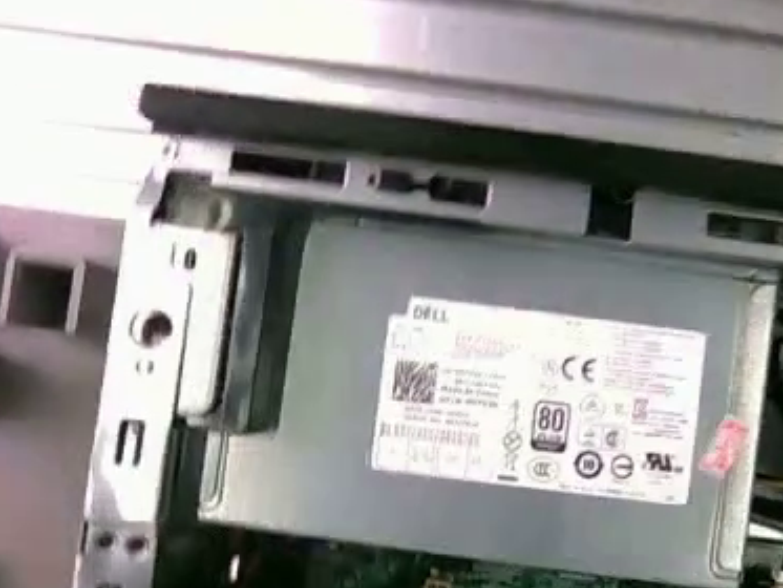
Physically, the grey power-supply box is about 11.6 cm in length.
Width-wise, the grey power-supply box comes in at 7.9 cm.
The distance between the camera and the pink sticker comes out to 20.3 cm.
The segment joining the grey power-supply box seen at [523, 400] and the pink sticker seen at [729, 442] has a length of 5.1 cm.
